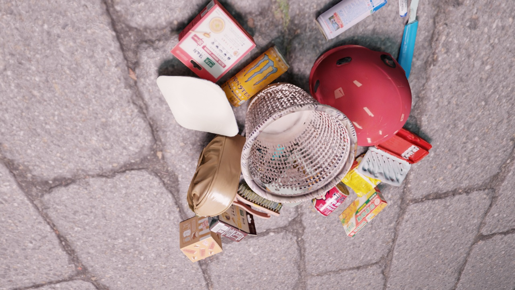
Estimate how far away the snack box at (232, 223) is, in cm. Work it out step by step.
Endpoints: (209, 223), (254, 223)
Physical span ≈ 12.2 cm
Apparent span = 254 − 209 = 45 px
Focal length ≈ 370 px
Depth = focal length × physical span / apparent span = 370 × 12.2 / 45 = 100.3 cm
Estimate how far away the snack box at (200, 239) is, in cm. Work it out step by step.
Endpoints: (196, 215), (196, 261)
Physical span ≈ 12.8 cm
Apparent span = 261 − 215 = 46 px
Depth = focal length × physical span / apparent span = 370 × 12.8 / 46 = 103.0 cm
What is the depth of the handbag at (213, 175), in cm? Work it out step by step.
Endpoints: (229, 136), (206, 216)
Physical span ≈ 18.8 cm
Apparent span = √((229 − 206)² + (216 − 136)²) = 83 px
Depth = focal length × physical span / apparent span = 370 × 18.8 / 83 = 83.8 cm
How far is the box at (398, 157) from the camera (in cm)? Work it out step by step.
Endpoints: (412, 132), (371, 178)
Physical span ≈ 16.2 cm
Apparent span = √((412 − 371)² + (178 − 132)²) = 62 px
Depth = focal length × physical span / apparent span = 370 × 16.2 / 62 = 96.7 cm
